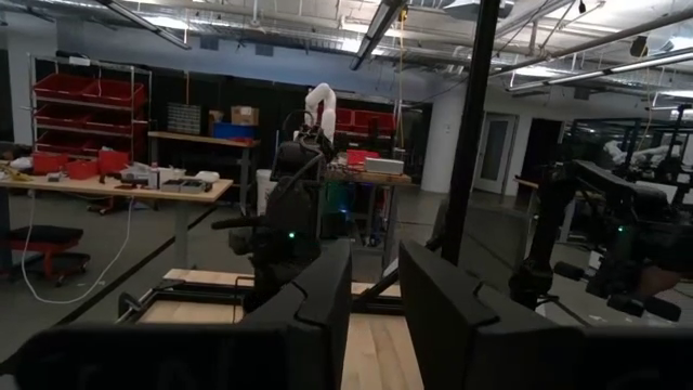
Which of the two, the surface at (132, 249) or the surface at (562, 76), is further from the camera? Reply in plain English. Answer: The surface at (562, 76) lies farther out.
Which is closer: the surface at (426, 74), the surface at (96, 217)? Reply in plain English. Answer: The surface at (96, 217) is nearer.
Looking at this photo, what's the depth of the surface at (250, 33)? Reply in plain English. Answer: I'd estimate 4.98 metres.
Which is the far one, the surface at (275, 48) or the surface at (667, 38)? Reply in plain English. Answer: That would be the surface at (275, 48).
